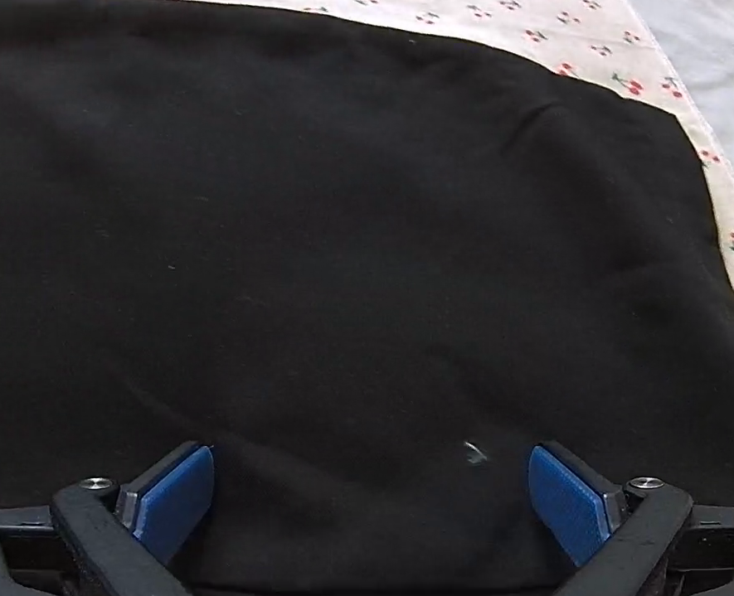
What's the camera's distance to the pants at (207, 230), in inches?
7.1 in
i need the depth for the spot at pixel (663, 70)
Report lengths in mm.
286 mm
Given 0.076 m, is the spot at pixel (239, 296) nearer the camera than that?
No
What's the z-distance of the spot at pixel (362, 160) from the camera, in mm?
202 mm
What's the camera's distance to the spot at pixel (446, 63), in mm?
237 mm
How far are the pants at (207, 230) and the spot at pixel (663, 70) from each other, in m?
0.251 m
